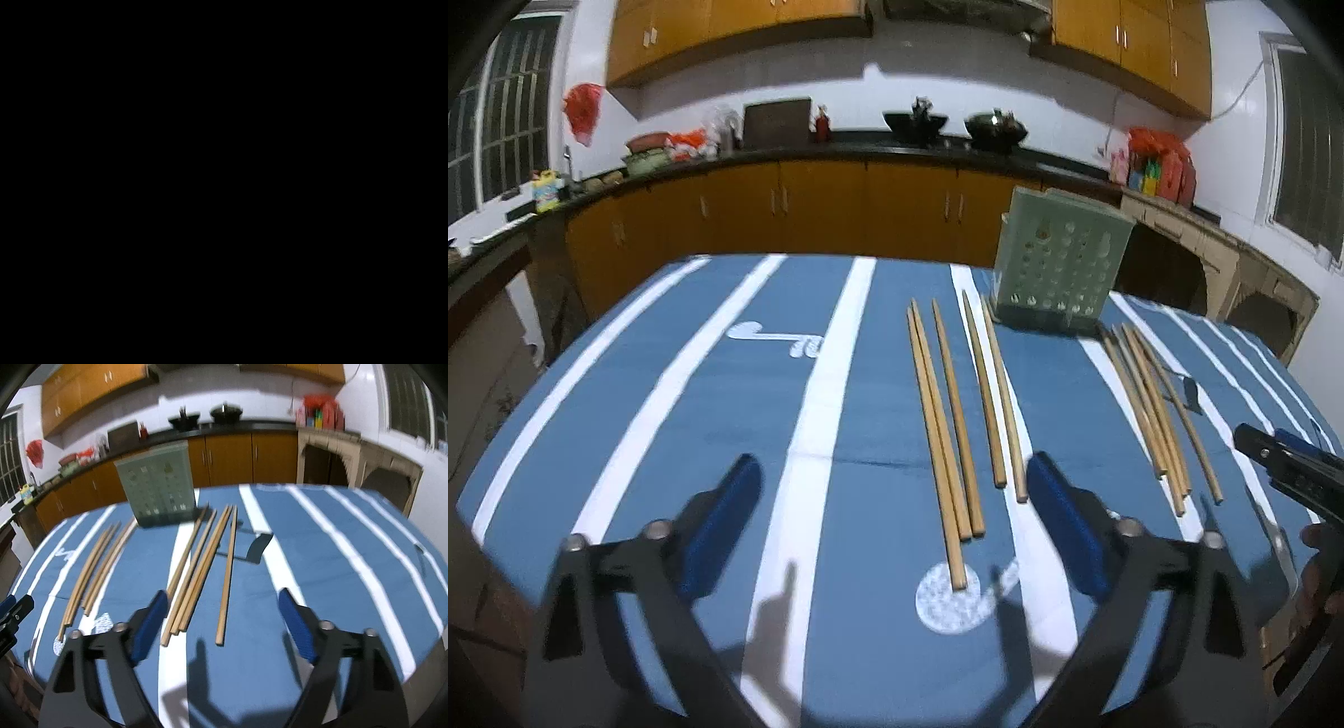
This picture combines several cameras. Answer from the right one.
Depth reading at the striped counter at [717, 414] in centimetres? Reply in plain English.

The striped counter at [717, 414] has a depth from the camera of 22.2 centimeters.

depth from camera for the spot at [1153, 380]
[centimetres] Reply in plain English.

The estimated depth of the spot at [1153, 380] from the camera is 28.3 centimeters.

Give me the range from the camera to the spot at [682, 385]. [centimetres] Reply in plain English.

The spot at [682, 385] is at a depth of 24.0 centimeters.

